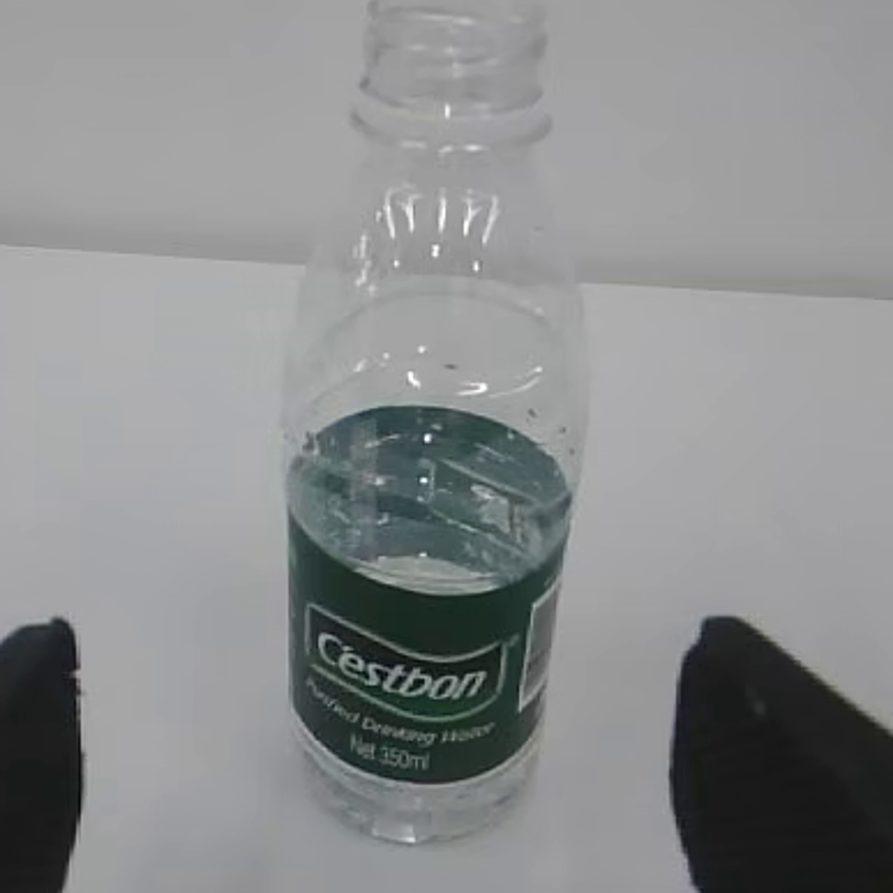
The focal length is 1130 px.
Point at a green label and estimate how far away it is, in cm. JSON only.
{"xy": [418, 688], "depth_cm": 21.9}
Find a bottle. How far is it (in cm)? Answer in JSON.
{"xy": [434, 372], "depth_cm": 19.4}
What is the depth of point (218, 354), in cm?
43.0
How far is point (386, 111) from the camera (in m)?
0.178
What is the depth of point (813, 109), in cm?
45.3
